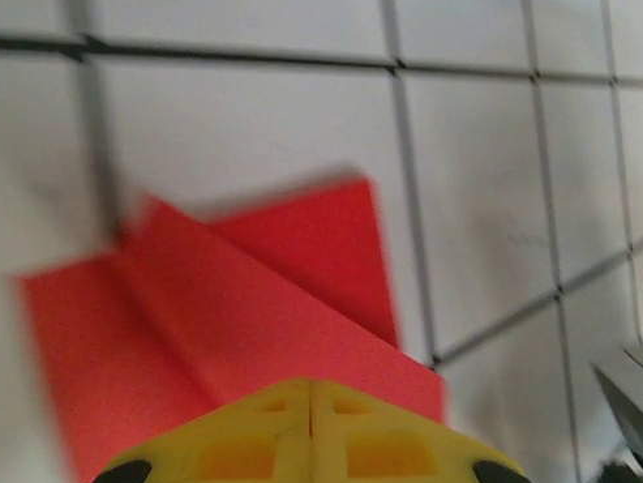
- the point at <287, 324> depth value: 13.1 cm.
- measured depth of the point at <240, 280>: 12.2 cm.
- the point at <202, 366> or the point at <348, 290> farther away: The point at <348, 290>.
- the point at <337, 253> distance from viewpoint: 14.5 cm.
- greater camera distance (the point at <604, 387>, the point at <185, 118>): The point at <604, 387>.
